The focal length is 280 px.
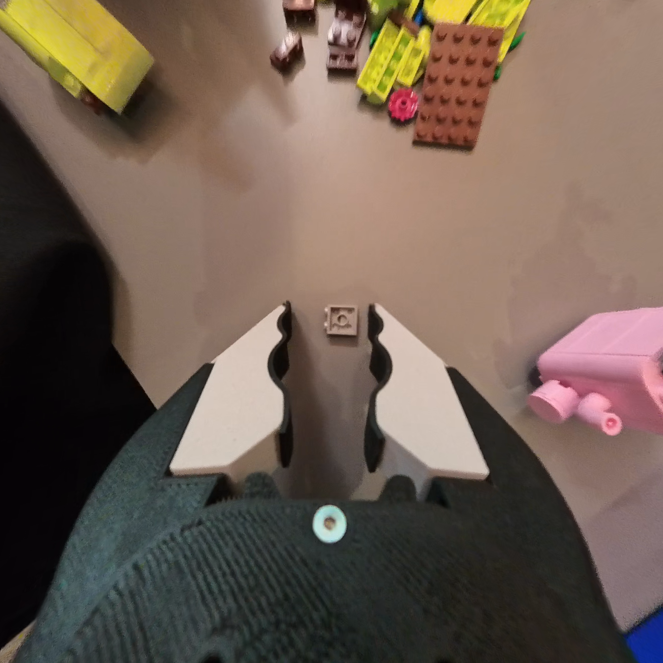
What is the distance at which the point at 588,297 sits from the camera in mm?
148

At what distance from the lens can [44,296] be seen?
0.134 metres

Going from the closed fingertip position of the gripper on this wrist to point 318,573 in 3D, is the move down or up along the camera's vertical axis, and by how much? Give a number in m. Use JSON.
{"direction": "down", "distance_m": 0.053}

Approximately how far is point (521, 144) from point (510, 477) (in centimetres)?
16.5

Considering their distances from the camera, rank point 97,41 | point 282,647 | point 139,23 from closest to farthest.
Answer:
1. point 282,647
2. point 97,41
3. point 139,23

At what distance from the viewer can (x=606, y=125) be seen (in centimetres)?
14.1

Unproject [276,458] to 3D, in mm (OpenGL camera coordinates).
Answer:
(-14, -33, -72)

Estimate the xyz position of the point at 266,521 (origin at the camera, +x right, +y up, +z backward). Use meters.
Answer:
(-0.012, -0.034, -0.050)

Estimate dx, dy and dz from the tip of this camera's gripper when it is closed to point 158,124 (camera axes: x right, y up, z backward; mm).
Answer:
(-97, 102, -3)

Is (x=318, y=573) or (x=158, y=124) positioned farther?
(x=158, y=124)

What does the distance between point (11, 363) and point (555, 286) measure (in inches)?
10.52

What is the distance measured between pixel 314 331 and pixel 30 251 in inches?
5.38

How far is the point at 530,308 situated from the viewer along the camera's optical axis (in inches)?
5.92

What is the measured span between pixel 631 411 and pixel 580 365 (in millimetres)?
22

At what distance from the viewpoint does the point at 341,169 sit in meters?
0.152

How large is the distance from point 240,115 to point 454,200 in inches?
4.95

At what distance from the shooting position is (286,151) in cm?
15.3

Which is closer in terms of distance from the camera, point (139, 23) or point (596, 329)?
point (596, 329)

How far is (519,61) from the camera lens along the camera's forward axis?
14.2 centimetres

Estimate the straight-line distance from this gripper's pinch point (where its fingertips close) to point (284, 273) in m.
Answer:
0.033

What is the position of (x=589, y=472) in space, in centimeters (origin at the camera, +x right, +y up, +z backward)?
(14.3, -7.8, -15.4)

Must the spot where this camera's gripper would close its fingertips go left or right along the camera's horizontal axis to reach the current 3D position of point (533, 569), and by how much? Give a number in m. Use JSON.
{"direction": "right", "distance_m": 0.034}

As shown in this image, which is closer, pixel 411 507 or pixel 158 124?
pixel 411 507

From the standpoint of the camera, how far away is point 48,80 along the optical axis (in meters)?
0.157

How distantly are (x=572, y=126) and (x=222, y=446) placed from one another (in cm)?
21.3

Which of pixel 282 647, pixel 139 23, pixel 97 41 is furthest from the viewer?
pixel 139 23

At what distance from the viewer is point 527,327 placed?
0.496ft
